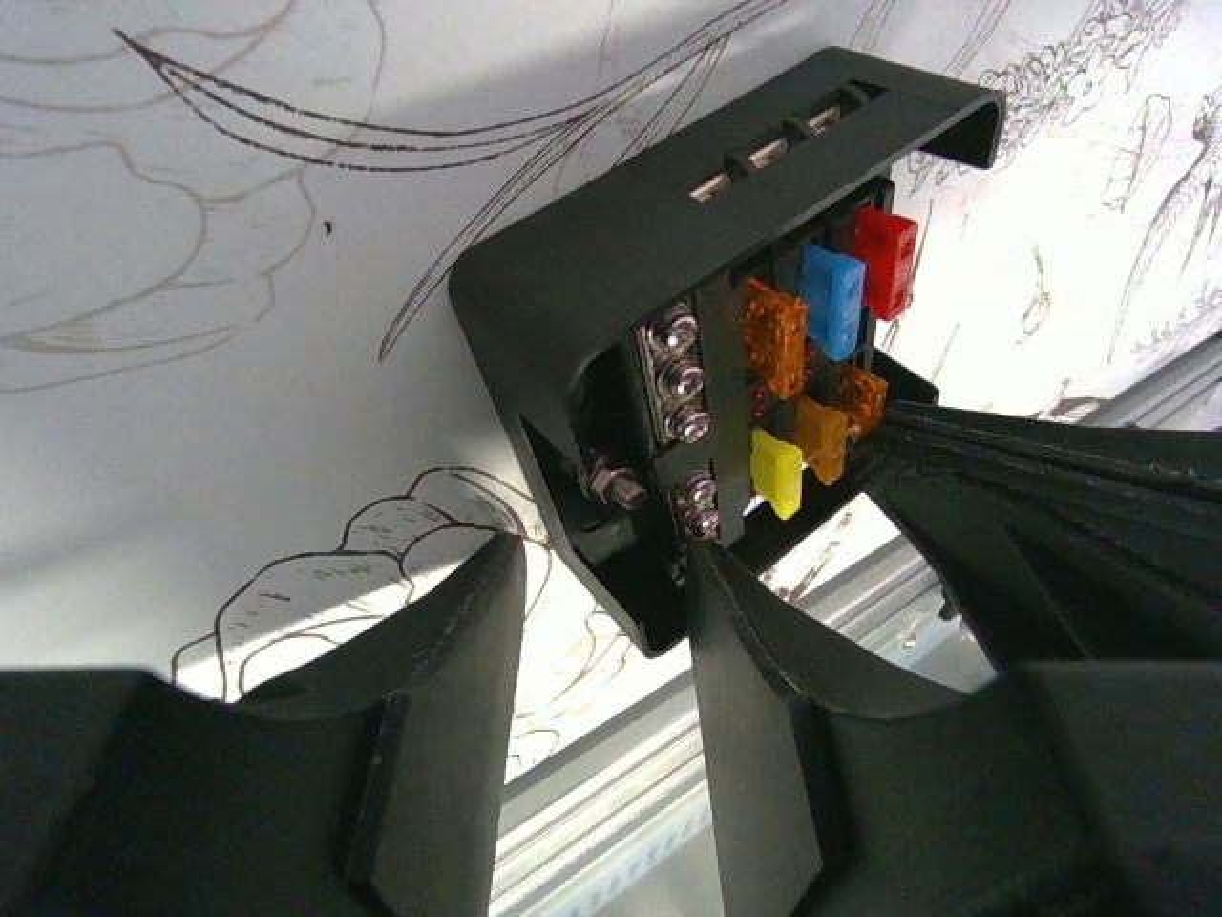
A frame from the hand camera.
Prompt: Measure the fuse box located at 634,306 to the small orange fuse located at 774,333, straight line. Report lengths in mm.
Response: About 33 mm

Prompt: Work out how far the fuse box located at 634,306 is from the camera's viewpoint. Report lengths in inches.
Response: About 3.8 in

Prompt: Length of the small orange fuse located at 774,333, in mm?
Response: About 17 mm

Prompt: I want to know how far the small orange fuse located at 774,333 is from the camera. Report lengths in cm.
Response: About 12.0 cm

